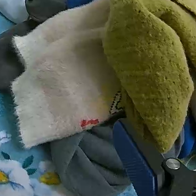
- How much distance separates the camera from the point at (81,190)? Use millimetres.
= 286
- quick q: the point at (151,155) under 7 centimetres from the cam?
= No
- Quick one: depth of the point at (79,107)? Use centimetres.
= 27.9
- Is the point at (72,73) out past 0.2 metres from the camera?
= Yes
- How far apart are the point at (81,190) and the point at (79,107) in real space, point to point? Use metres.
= 0.120
